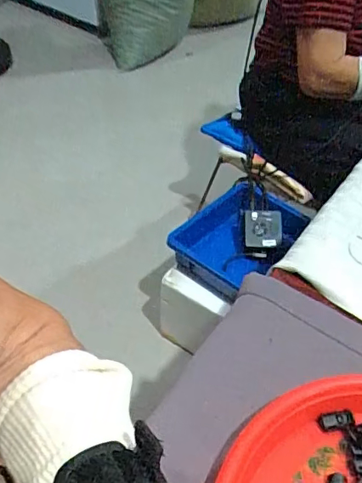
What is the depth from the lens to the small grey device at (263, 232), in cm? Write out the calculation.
Opposite edges: (244, 229), (282, 229)
Real size across the view ≈ 7.3 cm
Size in the image = 282 − 244 = 38 px
Focal length ≈ 490 px
Distance = focal length × real size ÷ size in the image = 490 × 7.3 ÷ 38 = 94.1 cm
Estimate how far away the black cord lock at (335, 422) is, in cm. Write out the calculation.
Opposite edges: (317, 423), (353, 419)
Real size across the view ≈ 2.9 cm
Size in the image = √((353 − 317)² + (423 − 419)²) = 36 px
Distance = focal length × real size ÷ size in the image = 490 × 2.9 ÷ 36 = 39.5 cm
